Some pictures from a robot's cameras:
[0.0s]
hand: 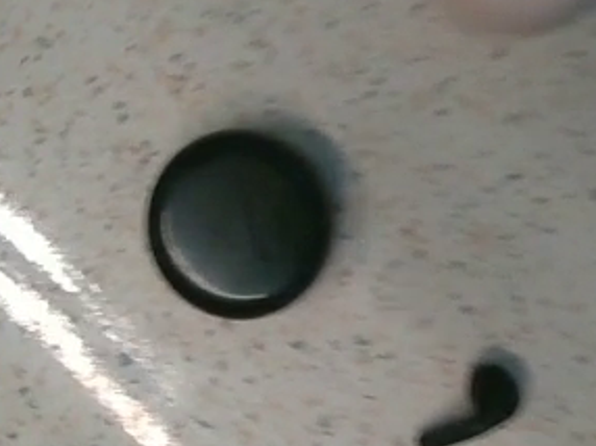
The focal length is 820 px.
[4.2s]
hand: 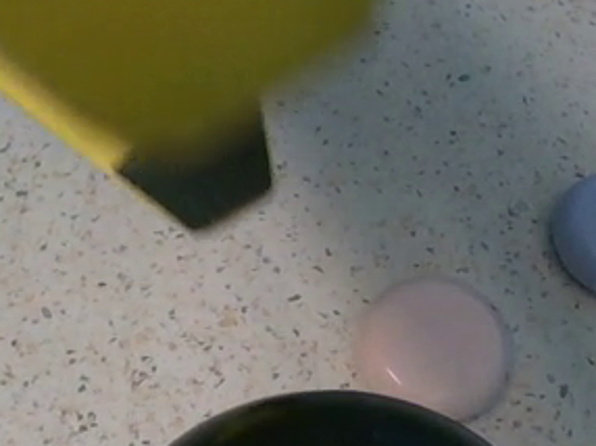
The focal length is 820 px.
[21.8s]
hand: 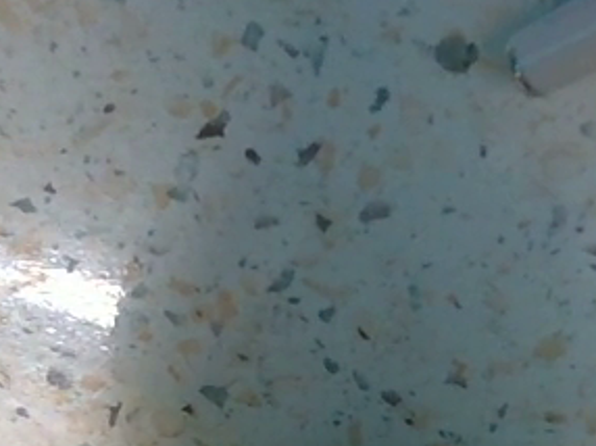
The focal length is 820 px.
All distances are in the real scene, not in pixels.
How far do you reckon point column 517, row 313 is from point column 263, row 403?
About 28 mm.
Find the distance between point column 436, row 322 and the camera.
About 81 mm.
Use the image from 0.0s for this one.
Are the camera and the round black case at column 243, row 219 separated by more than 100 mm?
Yes.
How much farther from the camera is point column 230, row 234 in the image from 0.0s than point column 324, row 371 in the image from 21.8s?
125 mm.
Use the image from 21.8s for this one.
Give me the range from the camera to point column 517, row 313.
About 80 mm.
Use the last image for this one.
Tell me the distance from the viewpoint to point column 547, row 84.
About 69 mm.
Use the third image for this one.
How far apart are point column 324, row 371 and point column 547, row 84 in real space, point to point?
About 36 mm.
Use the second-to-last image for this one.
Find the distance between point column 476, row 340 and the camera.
About 258 mm.
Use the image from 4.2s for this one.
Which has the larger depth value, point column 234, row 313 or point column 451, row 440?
Point column 234, row 313.
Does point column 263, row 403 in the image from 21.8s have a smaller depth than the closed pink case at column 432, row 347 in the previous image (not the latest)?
Yes.
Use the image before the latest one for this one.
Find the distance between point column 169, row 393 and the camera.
About 260 mm.
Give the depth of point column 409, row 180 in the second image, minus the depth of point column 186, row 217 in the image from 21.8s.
231 mm.
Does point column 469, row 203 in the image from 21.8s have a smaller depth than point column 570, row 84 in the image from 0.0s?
Yes.
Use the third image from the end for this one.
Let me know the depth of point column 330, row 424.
About 227 mm.
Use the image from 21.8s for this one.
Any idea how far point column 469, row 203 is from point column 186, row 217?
About 27 mm.
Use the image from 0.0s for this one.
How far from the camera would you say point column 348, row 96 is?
About 219 mm.
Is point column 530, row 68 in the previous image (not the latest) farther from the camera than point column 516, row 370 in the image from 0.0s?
Yes.
